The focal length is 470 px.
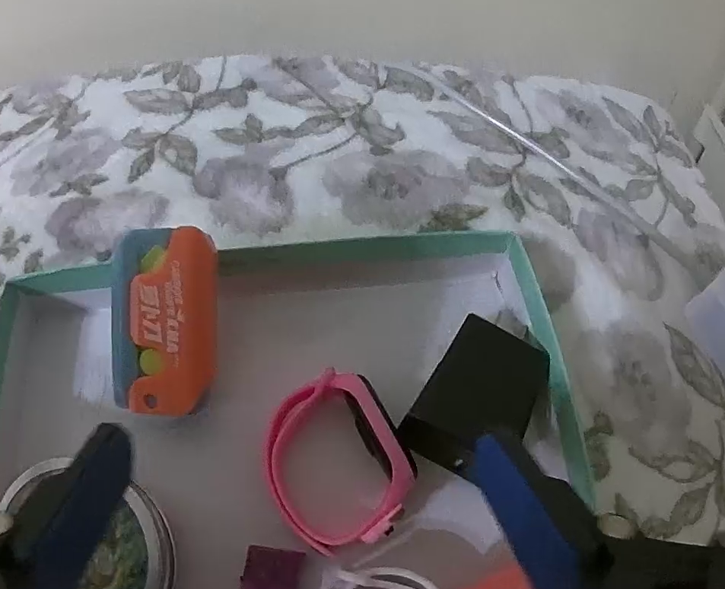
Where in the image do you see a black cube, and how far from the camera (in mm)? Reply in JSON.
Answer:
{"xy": [483, 377], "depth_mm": 160}

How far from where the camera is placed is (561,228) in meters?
0.237

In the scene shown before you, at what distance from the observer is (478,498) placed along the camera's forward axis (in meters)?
0.163

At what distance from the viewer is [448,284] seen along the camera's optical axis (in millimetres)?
209

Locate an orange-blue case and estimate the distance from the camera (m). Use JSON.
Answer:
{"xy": [163, 324], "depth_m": 0.154}

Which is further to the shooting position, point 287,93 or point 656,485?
point 287,93

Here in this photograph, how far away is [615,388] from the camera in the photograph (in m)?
0.192

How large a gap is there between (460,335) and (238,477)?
0.321 ft

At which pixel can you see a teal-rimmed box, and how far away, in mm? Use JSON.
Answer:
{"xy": [531, 296], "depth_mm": 184}

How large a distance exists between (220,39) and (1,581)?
0.356 meters

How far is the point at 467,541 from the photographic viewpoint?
155 millimetres

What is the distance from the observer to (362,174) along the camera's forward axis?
244 millimetres

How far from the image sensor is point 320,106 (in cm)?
27.4

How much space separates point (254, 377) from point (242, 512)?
0.054m

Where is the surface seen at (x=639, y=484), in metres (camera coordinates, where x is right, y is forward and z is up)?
(0.126, 0.170, -0.082)

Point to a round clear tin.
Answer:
(133,545)

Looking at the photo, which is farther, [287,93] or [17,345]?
[287,93]

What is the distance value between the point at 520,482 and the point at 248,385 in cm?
12.2

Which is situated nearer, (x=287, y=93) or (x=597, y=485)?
(x=597, y=485)

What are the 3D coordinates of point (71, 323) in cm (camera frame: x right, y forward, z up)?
(-13.3, 18.5, -1.3)

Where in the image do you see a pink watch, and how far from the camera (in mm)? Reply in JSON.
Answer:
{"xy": [338, 469], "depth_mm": 165}

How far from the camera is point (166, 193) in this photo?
23.0 cm
